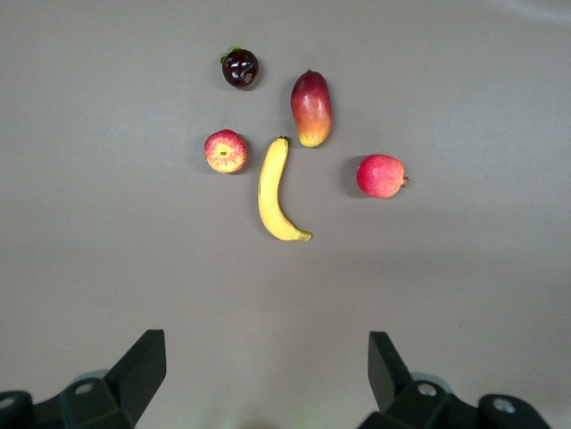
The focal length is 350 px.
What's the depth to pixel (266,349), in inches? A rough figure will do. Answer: 27 inches.
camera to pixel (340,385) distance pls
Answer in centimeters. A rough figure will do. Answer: 70 centimeters.
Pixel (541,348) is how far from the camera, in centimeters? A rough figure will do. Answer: 68 centimeters.
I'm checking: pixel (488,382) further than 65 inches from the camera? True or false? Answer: False.
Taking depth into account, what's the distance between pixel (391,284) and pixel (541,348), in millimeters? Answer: 329 millimeters.
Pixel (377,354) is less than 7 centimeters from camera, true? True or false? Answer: False.
